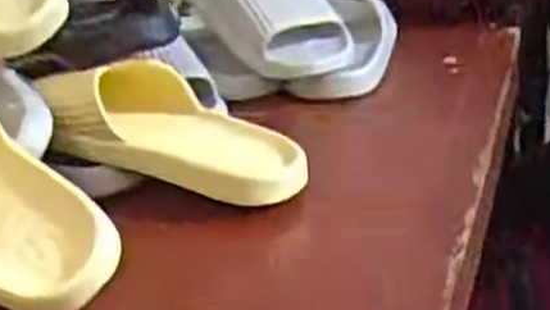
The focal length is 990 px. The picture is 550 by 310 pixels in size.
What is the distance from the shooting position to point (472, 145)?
984 mm

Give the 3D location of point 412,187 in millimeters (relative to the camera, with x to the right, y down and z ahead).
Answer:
(132, 32, 977)

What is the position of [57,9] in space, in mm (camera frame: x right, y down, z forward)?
(-156, -105, 701)

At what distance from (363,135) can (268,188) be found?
28.0 centimetres

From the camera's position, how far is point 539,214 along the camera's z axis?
1204mm

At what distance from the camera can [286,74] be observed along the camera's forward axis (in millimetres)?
840

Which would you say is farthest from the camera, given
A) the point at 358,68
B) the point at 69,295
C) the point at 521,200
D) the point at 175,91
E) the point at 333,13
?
the point at 521,200

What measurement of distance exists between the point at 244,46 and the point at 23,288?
0.338m

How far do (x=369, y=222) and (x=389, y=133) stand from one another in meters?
0.102

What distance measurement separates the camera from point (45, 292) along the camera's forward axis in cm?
55.1

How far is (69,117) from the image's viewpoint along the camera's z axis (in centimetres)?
69.5

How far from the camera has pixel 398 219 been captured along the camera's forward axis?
99.4 centimetres

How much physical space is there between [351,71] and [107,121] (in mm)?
268

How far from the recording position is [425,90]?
93.8 centimetres

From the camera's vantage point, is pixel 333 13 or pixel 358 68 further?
pixel 333 13

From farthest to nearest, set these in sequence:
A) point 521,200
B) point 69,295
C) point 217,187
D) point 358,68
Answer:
point 521,200
point 358,68
point 217,187
point 69,295

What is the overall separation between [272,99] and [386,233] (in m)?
0.224

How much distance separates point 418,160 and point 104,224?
1.497 ft

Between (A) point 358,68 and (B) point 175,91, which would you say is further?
(A) point 358,68

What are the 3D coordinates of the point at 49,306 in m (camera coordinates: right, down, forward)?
(-0.128, 0.087, 0.552)

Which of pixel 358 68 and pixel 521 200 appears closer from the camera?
pixel 358 68

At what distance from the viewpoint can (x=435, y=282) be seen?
1030 mm

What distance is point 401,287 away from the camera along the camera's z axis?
1028mm
